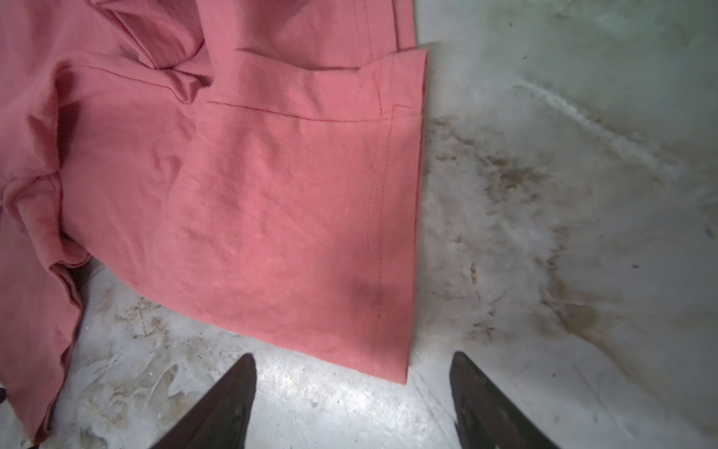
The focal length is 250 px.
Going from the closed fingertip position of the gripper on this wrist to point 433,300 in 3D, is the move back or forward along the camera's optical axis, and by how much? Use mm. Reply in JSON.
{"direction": "forward", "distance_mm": 28}

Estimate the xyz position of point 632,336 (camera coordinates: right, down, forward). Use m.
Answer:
(0.110, 0.042, 0.099)

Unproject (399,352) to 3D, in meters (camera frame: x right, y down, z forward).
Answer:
(0.023, 0.060, 0.123)

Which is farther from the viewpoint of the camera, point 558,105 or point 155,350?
point 155,350

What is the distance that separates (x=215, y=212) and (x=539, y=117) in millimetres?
169

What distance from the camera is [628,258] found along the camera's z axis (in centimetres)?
10.1

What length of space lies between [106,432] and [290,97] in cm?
26.6

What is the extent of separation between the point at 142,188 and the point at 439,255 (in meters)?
0.210

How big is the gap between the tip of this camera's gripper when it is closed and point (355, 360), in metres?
0.040

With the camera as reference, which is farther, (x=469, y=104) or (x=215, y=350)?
(x=215, y=350)

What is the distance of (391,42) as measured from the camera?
0.132 meters

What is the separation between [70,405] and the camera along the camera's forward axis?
203 millimetres

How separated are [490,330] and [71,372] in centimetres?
31.3

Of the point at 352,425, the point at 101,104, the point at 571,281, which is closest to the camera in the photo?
the point at 571,281

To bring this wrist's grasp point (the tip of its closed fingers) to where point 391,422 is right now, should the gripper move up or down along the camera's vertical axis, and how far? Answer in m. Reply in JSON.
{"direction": "down", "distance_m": 0.043}

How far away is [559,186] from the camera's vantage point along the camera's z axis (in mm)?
109

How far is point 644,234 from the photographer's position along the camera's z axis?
10.0cm

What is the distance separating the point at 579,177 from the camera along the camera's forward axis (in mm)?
107

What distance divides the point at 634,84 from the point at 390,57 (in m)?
0.102

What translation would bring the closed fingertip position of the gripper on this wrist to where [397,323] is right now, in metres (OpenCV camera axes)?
(0.023, -0.003, 0.031)

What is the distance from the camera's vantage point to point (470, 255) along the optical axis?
0.388 feet

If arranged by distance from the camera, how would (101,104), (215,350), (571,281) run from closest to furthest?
(571,281), (215,350), (101,104)

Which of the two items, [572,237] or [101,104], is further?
[101,104]

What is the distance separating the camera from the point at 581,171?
4.20 inches

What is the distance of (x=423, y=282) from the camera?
0.406ft

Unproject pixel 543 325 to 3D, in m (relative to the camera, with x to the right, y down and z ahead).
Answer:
(0.082, 0.042, 0.108)

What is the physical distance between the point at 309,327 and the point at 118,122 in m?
0.211
